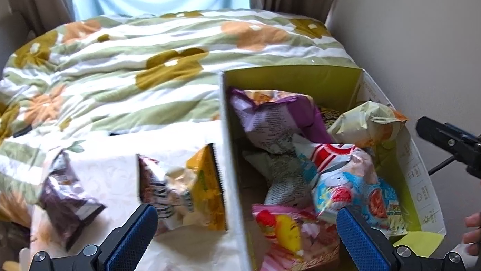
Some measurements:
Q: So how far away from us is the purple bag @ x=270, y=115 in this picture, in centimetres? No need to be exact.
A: 23 centimetres.
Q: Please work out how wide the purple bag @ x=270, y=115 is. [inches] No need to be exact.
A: 4 inches.
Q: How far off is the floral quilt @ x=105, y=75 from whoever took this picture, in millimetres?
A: 700 millimetres.
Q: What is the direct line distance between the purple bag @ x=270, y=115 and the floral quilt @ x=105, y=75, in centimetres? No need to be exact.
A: 81 centimetres.
